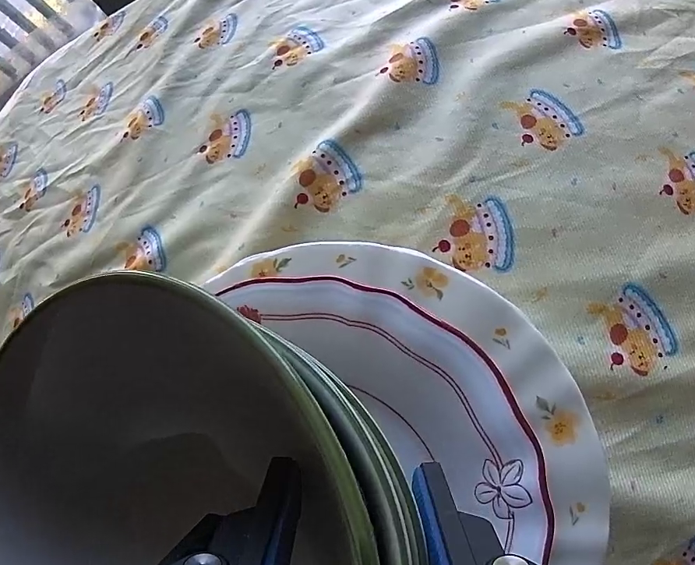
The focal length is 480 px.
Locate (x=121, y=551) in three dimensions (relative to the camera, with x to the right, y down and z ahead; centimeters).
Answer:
(-7.3, 8.2, 12.2)

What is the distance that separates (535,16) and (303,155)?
0.551 feet

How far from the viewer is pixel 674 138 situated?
199mm

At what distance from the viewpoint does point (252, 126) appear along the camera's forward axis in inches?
10.65

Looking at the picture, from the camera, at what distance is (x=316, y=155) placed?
24.0 centimetres

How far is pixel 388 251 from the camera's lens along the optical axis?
0.567 ft

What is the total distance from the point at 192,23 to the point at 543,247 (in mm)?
311

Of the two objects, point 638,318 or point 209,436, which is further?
point 638,318

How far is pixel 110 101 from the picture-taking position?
33.0cm

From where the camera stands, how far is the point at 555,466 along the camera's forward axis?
0.132 meters

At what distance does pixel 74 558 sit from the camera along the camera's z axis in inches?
4.44

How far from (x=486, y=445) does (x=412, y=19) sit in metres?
0.250

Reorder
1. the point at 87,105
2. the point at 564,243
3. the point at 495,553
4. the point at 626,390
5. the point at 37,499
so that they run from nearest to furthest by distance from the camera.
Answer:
the point at 495,553 < the point at 37,499 < the point at 626,390 < the point at 564,243 < the point at 87,105

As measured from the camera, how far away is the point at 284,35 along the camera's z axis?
0.291 meters

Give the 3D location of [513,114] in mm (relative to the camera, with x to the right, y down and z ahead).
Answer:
(84, -89, 226)

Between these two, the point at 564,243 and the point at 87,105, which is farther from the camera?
the point at 87,105

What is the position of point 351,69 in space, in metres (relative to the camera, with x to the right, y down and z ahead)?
(0.002, -0.125, 0.262)

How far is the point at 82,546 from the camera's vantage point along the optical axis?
0.381 ft

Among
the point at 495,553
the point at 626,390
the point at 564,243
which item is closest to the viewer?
the point at 495,553

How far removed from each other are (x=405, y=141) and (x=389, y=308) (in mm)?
113

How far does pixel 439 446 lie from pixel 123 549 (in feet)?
0.366

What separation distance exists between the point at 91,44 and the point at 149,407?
1.371 ft

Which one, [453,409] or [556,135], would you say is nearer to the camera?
[453,409]
